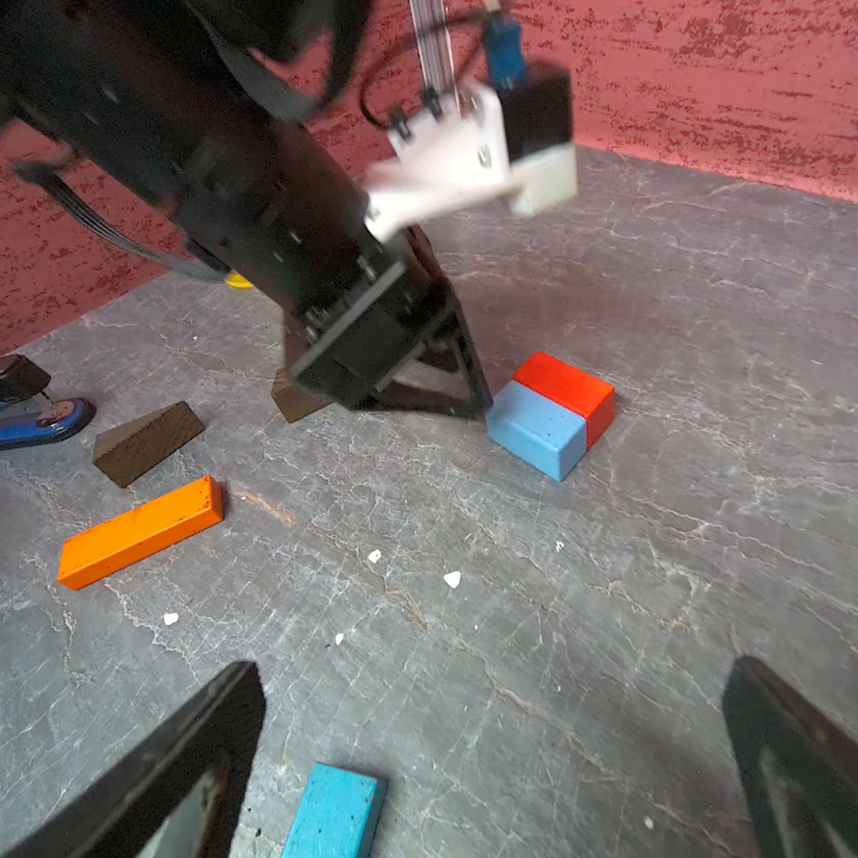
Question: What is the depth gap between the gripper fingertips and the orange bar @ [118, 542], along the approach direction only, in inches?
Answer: 6

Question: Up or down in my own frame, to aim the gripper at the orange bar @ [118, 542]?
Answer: down

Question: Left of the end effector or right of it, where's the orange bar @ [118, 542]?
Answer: left

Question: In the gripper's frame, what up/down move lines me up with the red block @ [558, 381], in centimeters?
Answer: 3 down

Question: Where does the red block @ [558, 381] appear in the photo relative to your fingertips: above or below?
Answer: above

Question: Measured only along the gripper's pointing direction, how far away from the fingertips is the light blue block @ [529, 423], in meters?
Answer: 0.19

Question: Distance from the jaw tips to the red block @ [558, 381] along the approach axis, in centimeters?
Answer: 22

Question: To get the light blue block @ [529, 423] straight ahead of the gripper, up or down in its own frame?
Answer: down

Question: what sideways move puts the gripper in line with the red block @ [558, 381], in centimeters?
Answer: 4 right

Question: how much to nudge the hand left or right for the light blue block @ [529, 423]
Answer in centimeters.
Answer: 2 right

